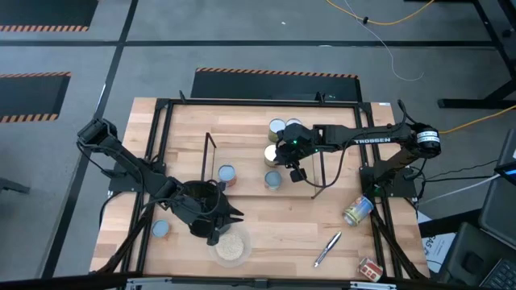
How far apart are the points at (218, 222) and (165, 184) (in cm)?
18.1
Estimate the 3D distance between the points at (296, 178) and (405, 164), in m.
0.346
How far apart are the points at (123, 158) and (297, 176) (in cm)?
51.5
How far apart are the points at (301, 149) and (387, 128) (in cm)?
25.2
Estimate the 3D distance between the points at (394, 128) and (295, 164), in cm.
32.2
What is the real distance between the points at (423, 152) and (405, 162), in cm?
12.6
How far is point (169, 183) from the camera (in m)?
0.697
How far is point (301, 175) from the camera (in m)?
0.855
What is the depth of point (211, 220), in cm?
73.3
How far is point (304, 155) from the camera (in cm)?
83.0
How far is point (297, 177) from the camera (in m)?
0.840
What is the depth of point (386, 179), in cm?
90.5
